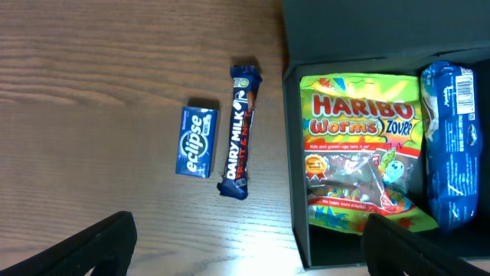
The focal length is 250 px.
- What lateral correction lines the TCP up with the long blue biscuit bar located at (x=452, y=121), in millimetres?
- Looks like 200mm right.
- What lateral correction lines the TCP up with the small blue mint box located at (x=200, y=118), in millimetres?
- Looks like 50mm left.
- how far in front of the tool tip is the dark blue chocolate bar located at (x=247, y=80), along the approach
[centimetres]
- Looks like 19.1cm.
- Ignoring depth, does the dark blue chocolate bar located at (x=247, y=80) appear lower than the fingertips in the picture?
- No.
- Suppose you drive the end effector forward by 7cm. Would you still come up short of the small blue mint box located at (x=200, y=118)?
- Yes
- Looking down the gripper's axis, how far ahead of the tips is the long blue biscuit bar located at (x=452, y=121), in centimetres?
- I'd say 15.1cm.
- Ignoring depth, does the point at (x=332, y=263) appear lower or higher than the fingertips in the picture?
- The point at (x=332, y=263) is lower in the picture.
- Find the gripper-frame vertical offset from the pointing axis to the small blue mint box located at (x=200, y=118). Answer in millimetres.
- The gripper should go 28mm down.
